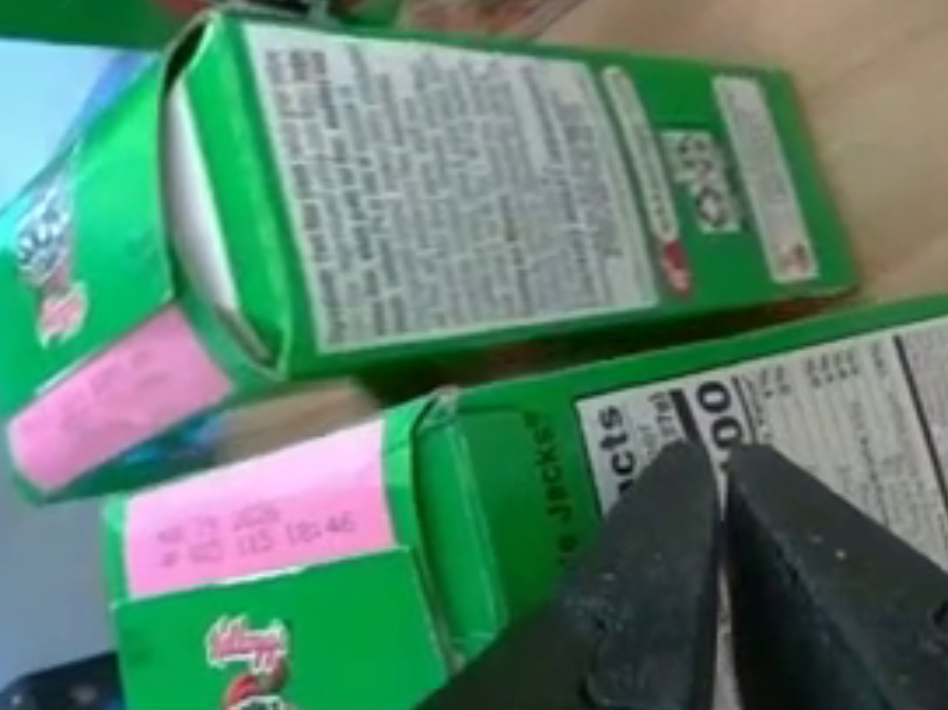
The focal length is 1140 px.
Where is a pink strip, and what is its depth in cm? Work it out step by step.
Position in the image: (274, 512)
Endpoints: (246, 463), (269, 573)
Apparent span = sqrt((269 - 246)^2 + (573 - 463)^2) = 112 px
Physical span: about 1.2 cm
Distance = focal length * physical span / apparent span = 1140 * 1.2 / 112 = 12.2 cm
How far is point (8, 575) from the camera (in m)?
2.511
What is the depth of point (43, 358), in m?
0.140
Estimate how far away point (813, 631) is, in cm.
7.3
